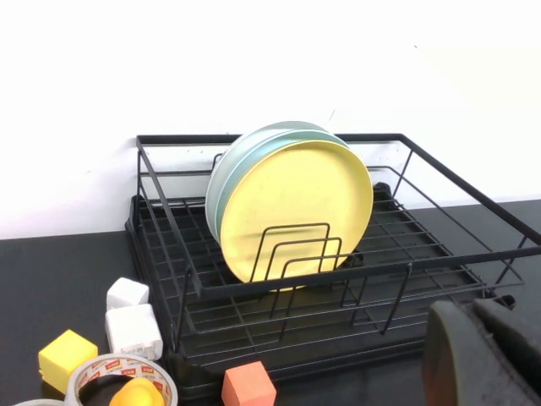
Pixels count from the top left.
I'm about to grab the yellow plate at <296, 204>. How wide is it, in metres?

Probably around 0.198 metres.

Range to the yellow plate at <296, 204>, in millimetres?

I'd estimate 624 millimetres.

